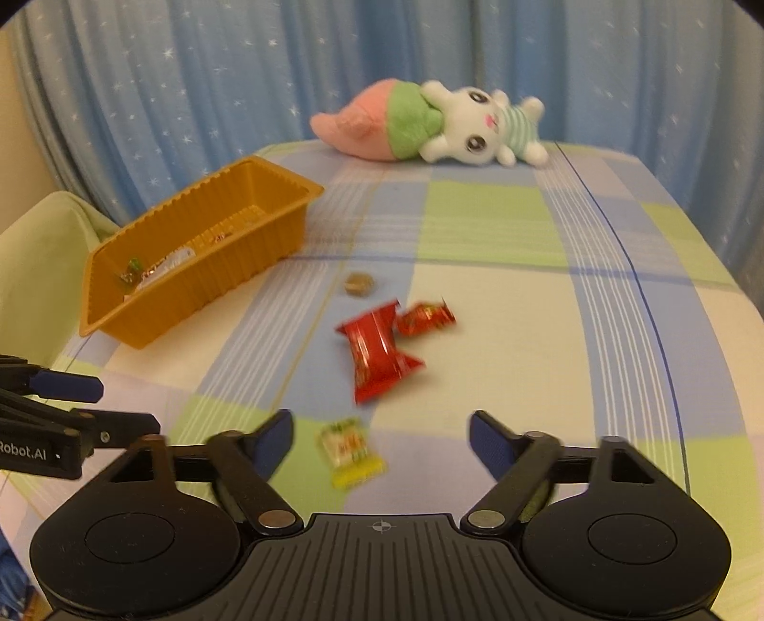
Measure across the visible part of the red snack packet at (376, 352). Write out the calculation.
True span: about 5.2 cm
Edges: (361, 316), (391, 387)
Span in the image = sqrt((391 - 361)^2 + (387 - 316)^2) = 77 px
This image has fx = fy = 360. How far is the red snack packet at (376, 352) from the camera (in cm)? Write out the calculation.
Distance = focal length * true span / span in the image = 360 * 5.2 / 77 = 24.3 cm
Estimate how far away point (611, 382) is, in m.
0.213
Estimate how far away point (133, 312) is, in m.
0.265
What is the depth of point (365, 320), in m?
0.241
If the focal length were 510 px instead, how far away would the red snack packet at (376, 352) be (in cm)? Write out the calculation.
Distance = focal length * true span / span in the image = 510 * 5.2 / 77 = 34.4 cm
